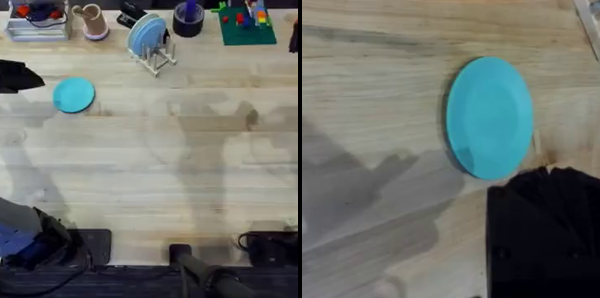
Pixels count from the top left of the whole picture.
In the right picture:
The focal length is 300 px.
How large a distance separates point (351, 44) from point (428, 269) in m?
0.184

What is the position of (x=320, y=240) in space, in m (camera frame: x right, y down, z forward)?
(-0.084, 0.059, 0.204)

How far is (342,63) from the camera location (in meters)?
0.207

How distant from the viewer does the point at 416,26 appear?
239 millimetres

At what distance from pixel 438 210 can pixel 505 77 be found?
0.142 metres

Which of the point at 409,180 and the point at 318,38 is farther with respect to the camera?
the point at 409,180

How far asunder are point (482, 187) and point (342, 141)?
0.138 metres

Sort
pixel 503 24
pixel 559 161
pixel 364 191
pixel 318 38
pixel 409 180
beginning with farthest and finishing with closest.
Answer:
pixel 559 161 > pixel 503 24 > pixel 409 180 > pixel 364 191 > pixel 318 38

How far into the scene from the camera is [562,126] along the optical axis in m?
0.371

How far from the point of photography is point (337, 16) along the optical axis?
20.4 centimetres

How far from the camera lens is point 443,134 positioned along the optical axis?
0.259 meters

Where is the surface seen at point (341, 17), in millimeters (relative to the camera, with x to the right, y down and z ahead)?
(-71, -86, 205)

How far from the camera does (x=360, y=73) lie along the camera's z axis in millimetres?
214

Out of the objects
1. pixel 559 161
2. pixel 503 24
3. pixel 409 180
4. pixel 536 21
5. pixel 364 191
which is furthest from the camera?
pixel 559 161

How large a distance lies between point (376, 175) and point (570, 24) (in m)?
0.307

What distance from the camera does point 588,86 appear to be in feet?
1.336

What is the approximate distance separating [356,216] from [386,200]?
0.024 metres

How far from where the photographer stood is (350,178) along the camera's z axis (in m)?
0.214

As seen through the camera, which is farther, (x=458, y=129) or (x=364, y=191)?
(x=458, y=129)

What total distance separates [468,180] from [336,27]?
0.159 m

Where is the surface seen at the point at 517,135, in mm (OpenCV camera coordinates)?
(70, -14, 309)

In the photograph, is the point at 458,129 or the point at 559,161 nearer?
the point at 458,129

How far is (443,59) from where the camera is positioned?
25.5cm
